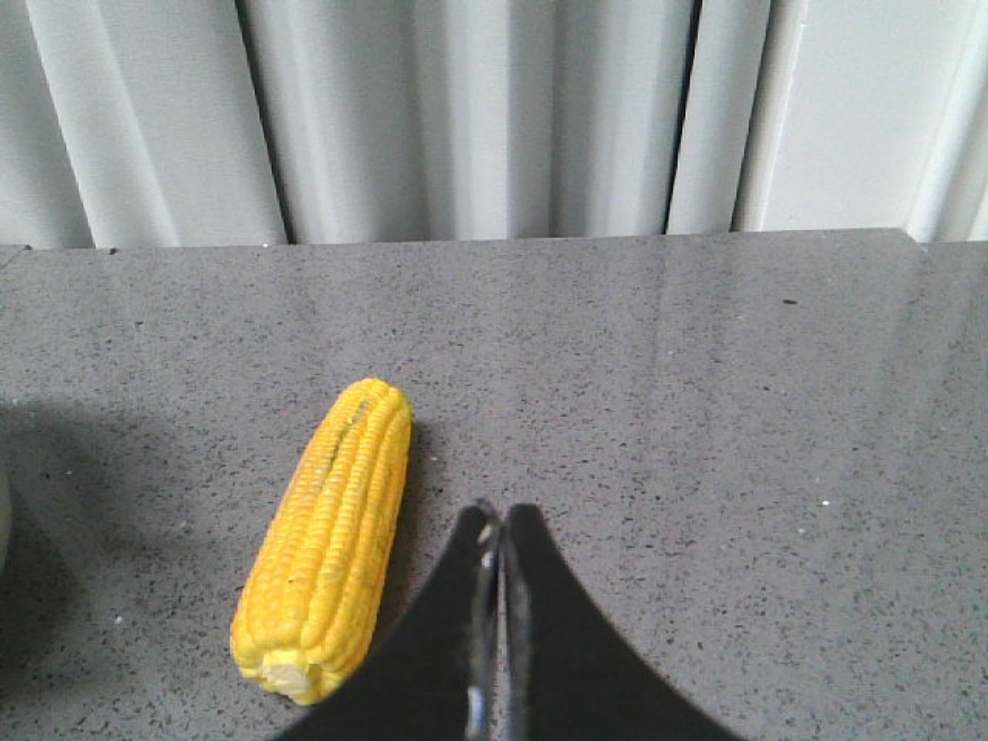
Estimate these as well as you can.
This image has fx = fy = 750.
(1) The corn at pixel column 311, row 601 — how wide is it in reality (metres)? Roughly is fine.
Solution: My estimate is 0.05 m.
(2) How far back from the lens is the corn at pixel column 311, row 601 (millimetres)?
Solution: Roughly 263 mm from the viewpoint.
